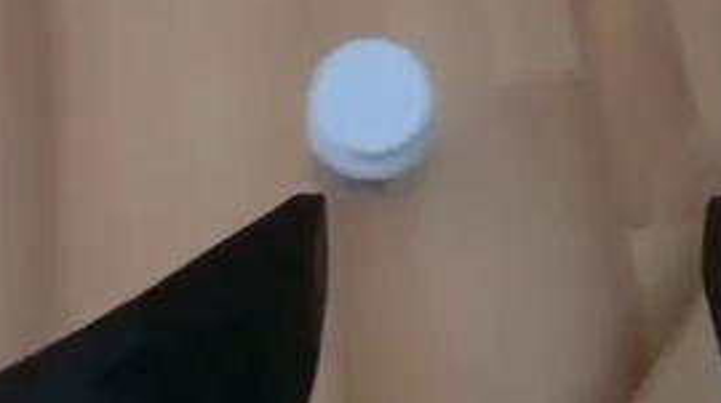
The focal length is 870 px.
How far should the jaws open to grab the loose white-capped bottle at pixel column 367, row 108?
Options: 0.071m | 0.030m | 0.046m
0.046m
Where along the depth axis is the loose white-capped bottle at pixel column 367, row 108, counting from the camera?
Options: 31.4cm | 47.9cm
31.4cm
